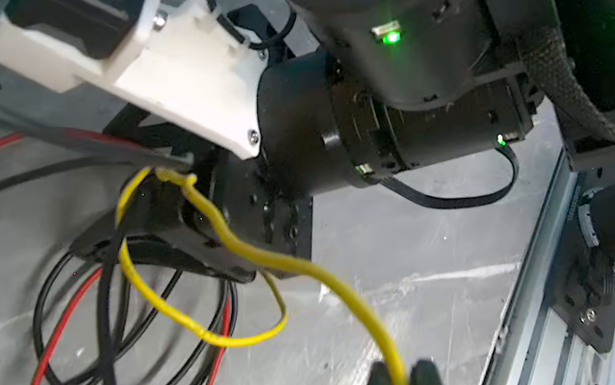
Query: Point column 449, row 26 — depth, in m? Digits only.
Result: 0.130
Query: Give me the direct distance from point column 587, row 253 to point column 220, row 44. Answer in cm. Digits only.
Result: 37.9
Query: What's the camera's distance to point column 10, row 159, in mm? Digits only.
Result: 288
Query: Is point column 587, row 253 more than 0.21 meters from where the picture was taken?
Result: Yep.
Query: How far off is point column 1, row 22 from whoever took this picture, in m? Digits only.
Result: 0.174
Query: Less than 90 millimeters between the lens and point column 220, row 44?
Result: Nope.
